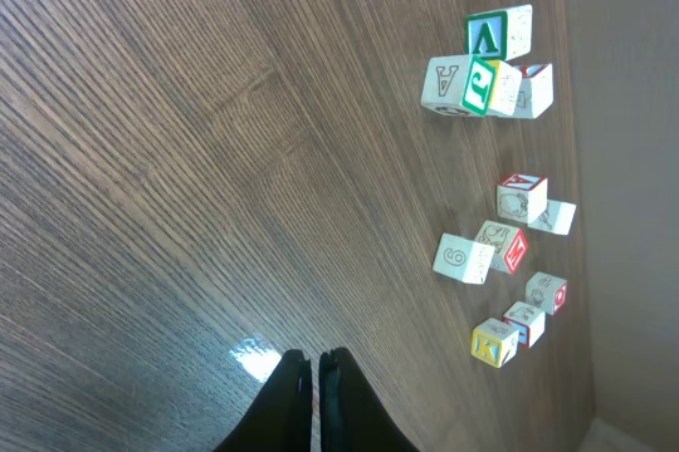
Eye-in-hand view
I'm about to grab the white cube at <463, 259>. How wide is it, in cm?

~3.8 centimeters

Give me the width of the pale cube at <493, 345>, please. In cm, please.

~4.1 centimeters

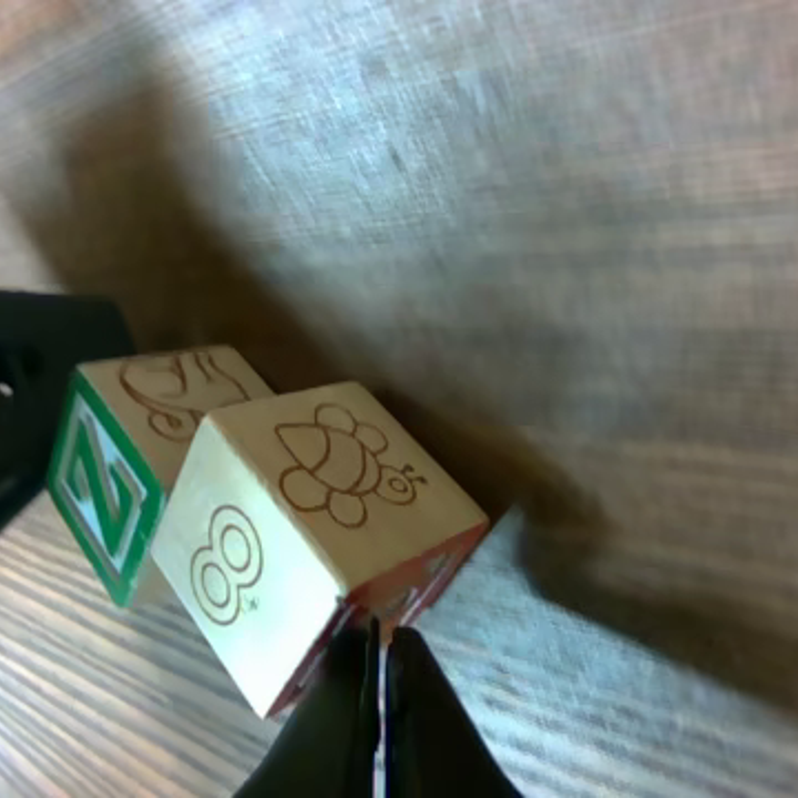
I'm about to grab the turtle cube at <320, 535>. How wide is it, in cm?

~4.0 centimeters

